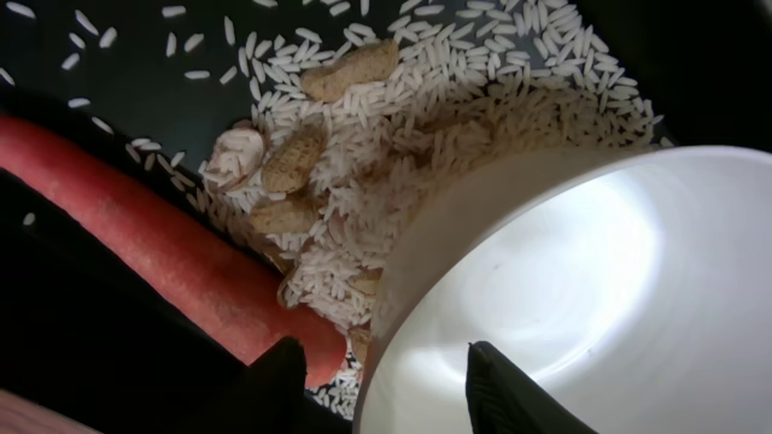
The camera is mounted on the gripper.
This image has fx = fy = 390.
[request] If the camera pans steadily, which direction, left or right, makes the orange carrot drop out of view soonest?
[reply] right
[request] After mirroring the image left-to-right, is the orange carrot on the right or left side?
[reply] right
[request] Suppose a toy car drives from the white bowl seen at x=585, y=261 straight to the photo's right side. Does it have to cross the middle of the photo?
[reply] no
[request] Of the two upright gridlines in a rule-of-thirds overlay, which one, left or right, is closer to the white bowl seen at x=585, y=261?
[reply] right
